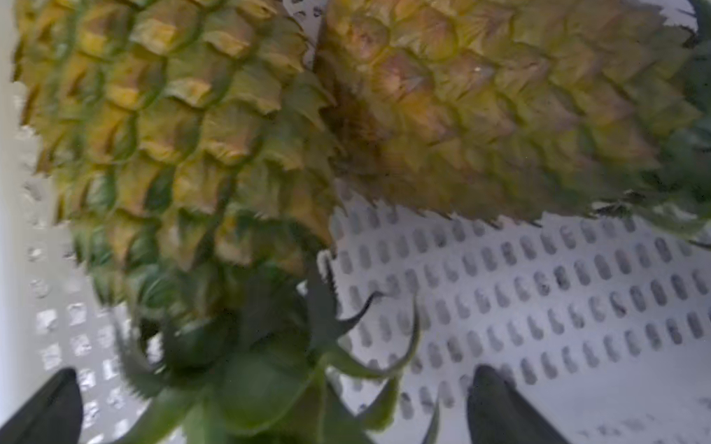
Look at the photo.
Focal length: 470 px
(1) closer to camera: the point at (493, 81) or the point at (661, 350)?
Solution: The point at (493, 81).
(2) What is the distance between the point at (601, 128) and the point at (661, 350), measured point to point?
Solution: About 0.14 meters.
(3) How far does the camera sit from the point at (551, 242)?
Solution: About 0.25 meters.
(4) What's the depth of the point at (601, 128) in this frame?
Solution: About 0.15 meters.
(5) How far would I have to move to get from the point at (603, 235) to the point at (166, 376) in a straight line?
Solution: About 0.22 meters.
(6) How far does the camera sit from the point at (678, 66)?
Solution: About 0.16 meters.
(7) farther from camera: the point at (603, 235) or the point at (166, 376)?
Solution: The point at (603, 235).
